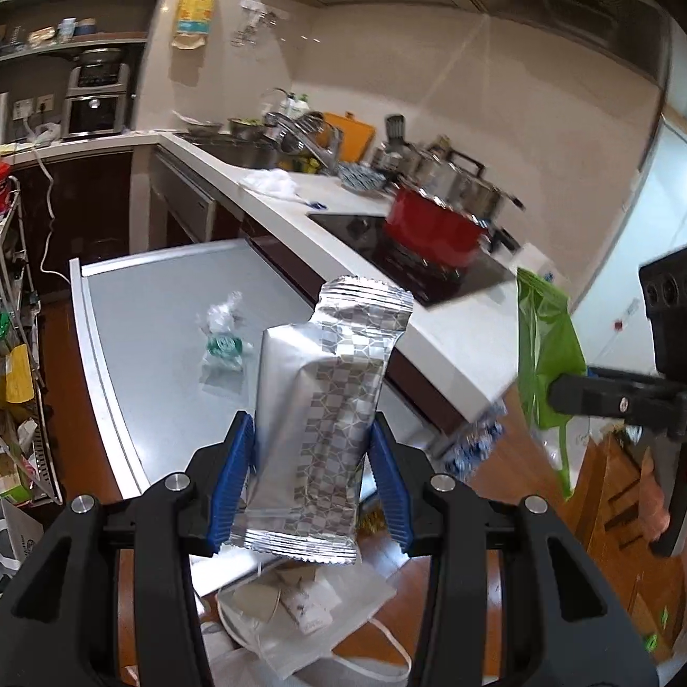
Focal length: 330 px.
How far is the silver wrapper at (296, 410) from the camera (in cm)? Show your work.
Physical size ≈ 3.9 cm
Edge pixels: (257, 401), (369, 427)
Size in the image = √((369 - 257)² + (427 - 401)²) = 115 px
Depth = focal length × physical size / size in the image = 330 × 3.9 / 115 = 11.2 cm
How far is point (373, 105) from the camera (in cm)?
95.3
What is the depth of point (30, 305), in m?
1.02
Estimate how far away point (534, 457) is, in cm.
138.8
